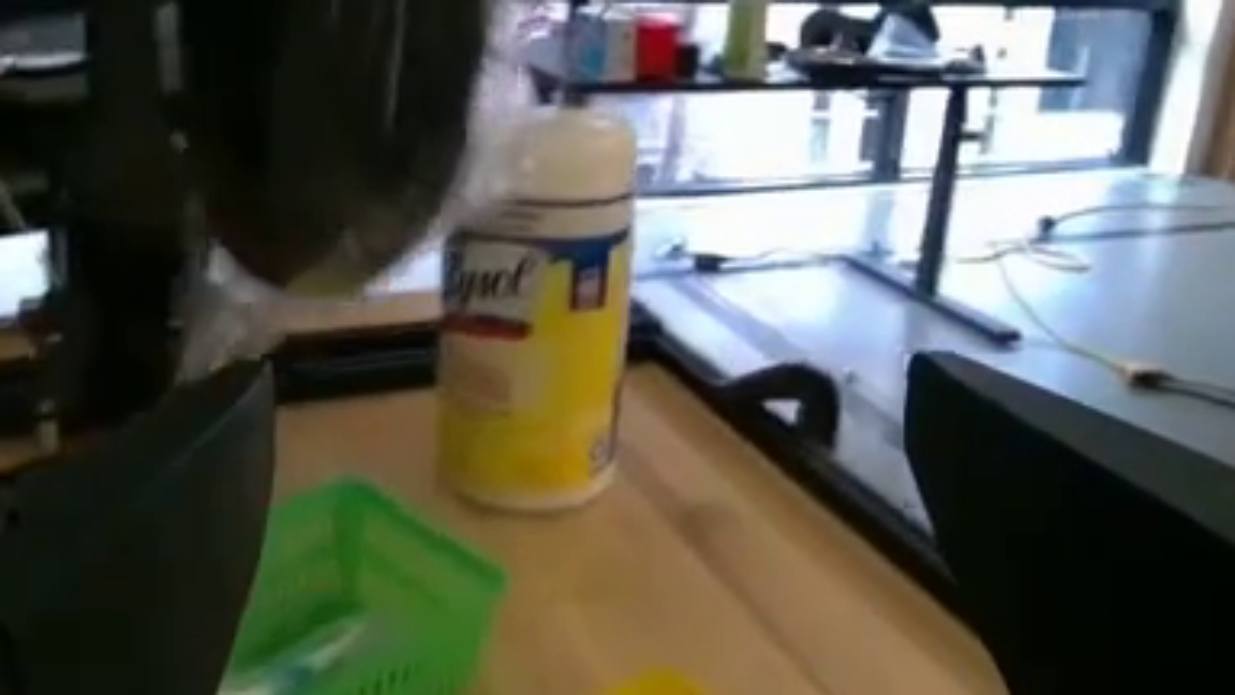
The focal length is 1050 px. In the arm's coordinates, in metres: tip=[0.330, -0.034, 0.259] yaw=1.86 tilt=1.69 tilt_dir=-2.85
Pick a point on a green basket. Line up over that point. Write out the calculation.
Green basket: at (332, 596)
Spot straight below the gripper: below the picture
Gap right in the picture ≈ -0.091 m
Gap up in the picture ≈ 0.336 m
Picture right, in the arm's axes = (cos(yaw), sin(yaw)) = (cos(1.86), sin(1.86)) = (-0.285, 0.958)
Picture up, in the arm's axes = (-sin(yaw), cos(yaw)) = (-0.958, -0.285)
Move = gap right * picture right + gap up * picture up = -0.091 * (-0.285, 0.958) + 0.336 * (-0.958, -0.285) = (-0.296, -0.183) m
New position = tip + move = (0.330, -0.034) + (-0.296, -0.183) = (0.034, -0.217) m
Distance to move = sqrt((-0.296)^2 + (-0.183)^2) = 0.348 m
Already lined up (within 0.02 m)? 0.348 >= 0.02, so no
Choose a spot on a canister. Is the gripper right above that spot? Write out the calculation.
Canister: at (535, 316)
Spot straight below the gripper: below the picture
Gap right in the picture ≈ 0.003 m
Gap up in the picture ≈ 0.412 m
Picture right, in the arm's axes = (cos(yaw), sin(yaw)) = (cos(1.86), sin(1.86)) = (-0.285, 0.958)
Picture up, in the arm's axes = (-sin(yaw), cos(yaw)) = (-0.958, -0.285)
Move = gap right * picture right + gap up * picture up = 0.003 * (-0.285, 0.958) + 0.412 * (-0.958, -0.285) = (-0.396, -0.115) m
New position = tip + move = (0.330, -0.034) + (-0.396, -0.115) = (-0.066, -0.149) m
Distance to move = sqrt((-0.396)^2 + (-0.115)^2) = 0.412 m
Lined up (within 0.02 m)? 0.412 >= 0.02, so no
